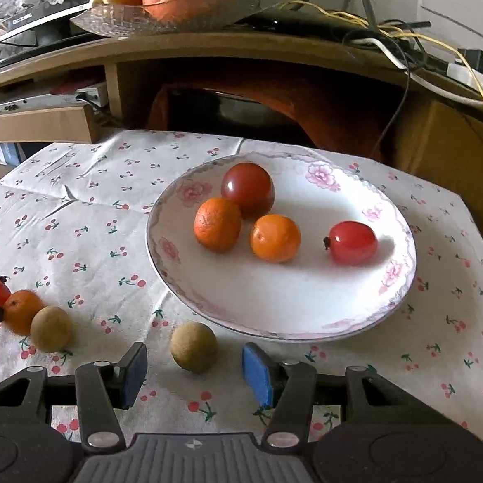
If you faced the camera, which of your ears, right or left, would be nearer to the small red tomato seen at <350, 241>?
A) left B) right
A) left
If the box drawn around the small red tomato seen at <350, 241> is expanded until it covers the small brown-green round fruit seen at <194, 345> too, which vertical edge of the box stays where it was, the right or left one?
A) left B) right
B) right
